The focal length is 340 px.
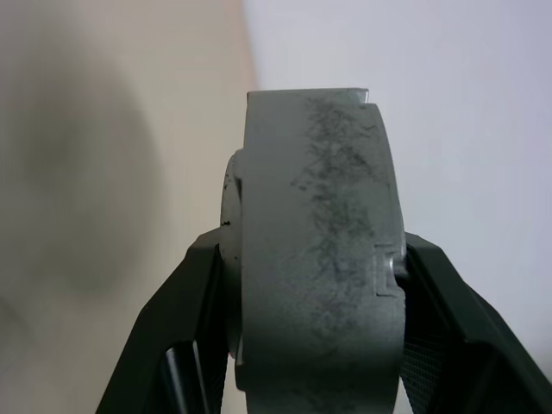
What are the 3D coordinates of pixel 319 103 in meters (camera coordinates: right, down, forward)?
(0.011, -0.026, 0.083)

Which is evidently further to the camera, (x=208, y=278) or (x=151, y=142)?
(x=151, y=142)

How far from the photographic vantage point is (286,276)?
0.204ft

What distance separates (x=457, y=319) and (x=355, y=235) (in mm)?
23

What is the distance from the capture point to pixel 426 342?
2.58 inches

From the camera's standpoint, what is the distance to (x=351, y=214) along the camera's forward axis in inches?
2.60

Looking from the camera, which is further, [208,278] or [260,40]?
[260,40]

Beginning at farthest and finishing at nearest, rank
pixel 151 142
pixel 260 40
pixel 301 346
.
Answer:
pixel 260 40 → pixel 151 142 → pixel 301 346

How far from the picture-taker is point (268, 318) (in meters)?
0.06

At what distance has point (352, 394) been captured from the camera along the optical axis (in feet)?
0.21

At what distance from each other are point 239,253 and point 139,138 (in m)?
0.14

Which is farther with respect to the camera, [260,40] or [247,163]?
[260,40]

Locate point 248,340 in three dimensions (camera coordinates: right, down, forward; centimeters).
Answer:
(-0.5, 2.4, 6.2)

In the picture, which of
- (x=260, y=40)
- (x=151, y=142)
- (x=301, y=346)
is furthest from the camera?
(x=260, y=40)

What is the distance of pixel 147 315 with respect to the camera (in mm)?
63

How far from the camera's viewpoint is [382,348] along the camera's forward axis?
6.2 cm

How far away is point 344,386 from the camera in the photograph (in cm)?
6.3

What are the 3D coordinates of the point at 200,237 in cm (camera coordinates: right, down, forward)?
(-1.8, 0.7, 8.3)

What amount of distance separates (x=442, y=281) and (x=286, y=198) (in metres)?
0.04

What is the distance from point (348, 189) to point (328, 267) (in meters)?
0.02

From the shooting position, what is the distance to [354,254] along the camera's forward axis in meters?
0.06
